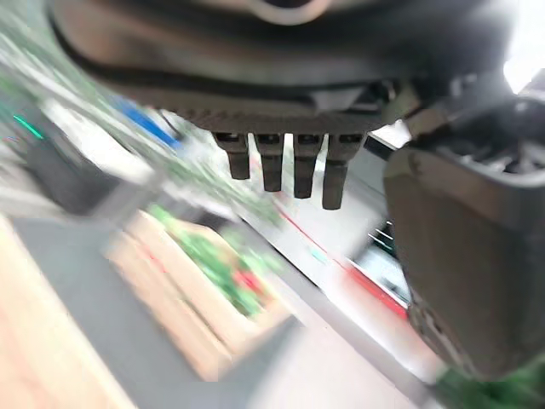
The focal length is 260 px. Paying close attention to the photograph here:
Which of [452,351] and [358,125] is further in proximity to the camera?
[452,351]

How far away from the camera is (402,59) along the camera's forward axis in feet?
0.156

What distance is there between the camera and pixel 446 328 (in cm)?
10.2

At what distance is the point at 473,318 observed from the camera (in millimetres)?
87

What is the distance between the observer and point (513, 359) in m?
0.093

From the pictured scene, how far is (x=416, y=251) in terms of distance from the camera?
84mm

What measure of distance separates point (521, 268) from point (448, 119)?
0.136 ft

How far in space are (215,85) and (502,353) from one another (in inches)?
4.99

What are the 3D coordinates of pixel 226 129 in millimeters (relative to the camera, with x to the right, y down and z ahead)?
(-17, -25, 76)

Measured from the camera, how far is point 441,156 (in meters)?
0.061

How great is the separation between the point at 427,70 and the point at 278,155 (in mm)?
99

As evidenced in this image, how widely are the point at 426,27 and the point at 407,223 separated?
0.171 feet

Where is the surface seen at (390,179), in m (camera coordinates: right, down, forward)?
(0.032, -0.010, 0.078)

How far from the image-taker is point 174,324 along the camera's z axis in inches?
19.82

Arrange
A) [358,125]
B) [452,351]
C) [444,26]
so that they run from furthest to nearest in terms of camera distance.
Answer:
1. [452,351]
2. [358,125]
3. [444,26]

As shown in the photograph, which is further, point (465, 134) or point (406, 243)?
point (406, 243)

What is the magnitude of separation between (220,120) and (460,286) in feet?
0.273

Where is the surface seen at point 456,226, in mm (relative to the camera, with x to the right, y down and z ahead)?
(43, 3, 65)

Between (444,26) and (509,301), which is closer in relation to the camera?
(444,26)

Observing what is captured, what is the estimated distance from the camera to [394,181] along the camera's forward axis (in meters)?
0.077

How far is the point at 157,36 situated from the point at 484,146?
71 millimetres

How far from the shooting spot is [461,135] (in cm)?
6.2

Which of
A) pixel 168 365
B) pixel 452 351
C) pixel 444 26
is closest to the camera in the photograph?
pixel 444 26
